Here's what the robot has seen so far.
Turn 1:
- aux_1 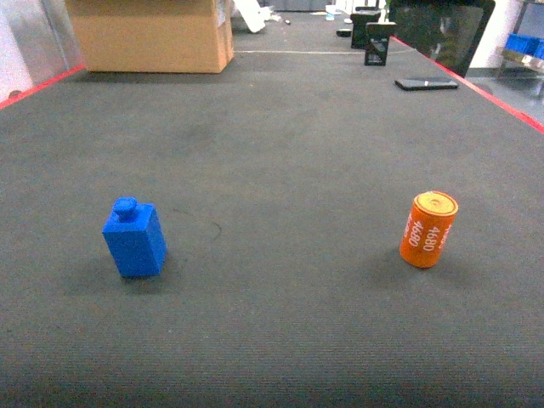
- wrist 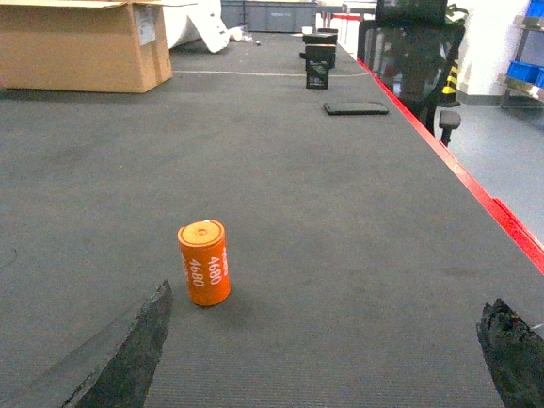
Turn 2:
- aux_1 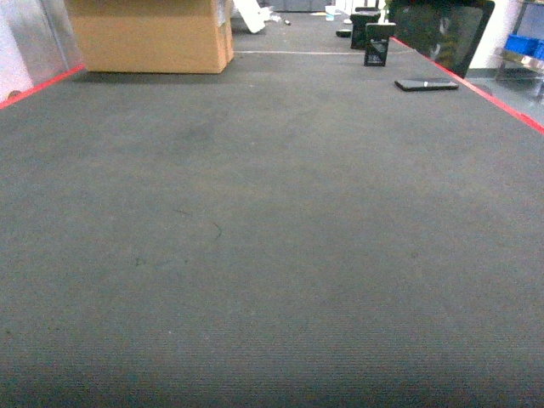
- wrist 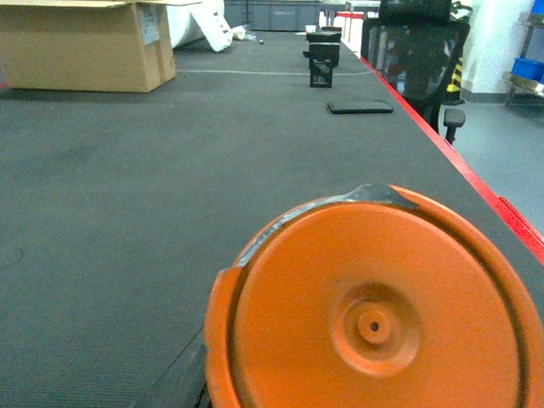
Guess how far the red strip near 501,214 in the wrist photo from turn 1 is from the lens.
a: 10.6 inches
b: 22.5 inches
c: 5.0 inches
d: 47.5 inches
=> b
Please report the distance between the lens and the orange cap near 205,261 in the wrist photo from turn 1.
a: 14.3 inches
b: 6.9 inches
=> a
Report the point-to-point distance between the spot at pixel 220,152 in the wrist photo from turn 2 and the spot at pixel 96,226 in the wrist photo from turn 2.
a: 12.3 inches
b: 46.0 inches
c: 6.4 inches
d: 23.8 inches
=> a
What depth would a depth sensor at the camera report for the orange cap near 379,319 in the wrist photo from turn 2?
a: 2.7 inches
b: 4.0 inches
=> a
